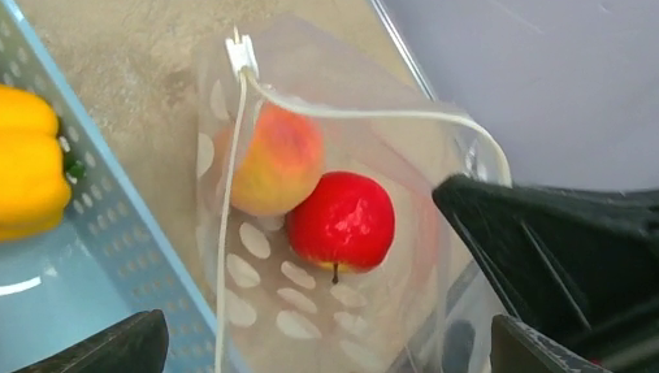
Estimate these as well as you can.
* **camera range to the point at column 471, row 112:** 64 cm
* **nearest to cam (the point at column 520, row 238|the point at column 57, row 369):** the point at column 57, row 369
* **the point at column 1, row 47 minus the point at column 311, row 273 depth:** -13 cm
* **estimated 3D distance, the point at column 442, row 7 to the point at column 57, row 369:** 57 cm
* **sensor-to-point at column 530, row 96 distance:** 59 cm
